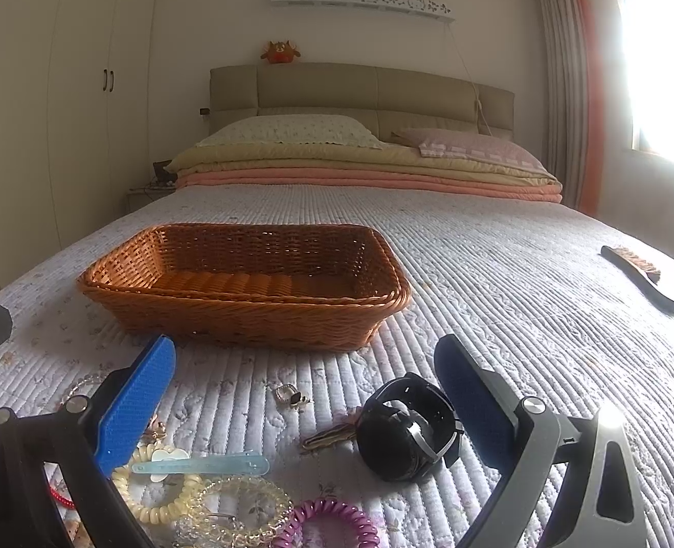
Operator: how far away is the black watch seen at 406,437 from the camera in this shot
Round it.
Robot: The depth is 0.14 m.
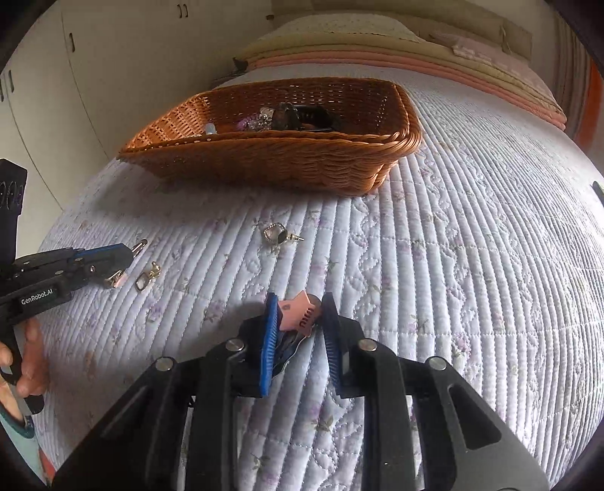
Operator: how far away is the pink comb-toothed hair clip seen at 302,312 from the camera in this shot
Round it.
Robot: The depth is 0.11 m.
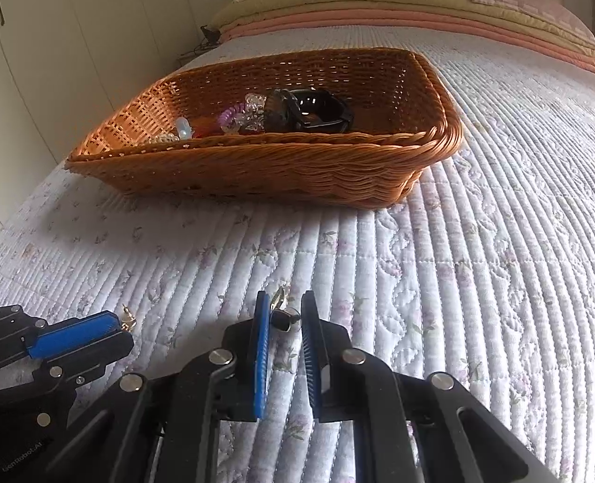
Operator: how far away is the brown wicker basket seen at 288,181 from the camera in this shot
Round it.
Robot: The depth is 0.16 m.
